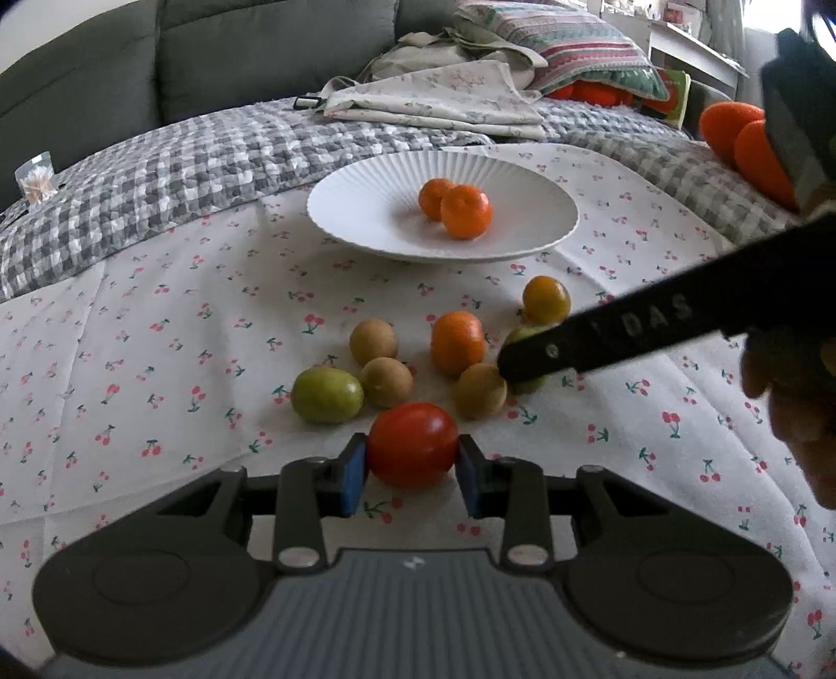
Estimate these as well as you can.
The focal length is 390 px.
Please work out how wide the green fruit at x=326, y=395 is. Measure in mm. 34 millimeters
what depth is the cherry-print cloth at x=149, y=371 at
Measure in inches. 8.3 inches
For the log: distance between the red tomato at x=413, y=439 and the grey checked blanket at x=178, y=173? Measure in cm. 39.9 centimeters
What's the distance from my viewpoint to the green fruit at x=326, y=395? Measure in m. 0.174 meters
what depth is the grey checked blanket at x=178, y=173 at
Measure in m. 0.339 meters
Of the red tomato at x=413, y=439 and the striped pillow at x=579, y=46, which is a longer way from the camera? The striped pillow
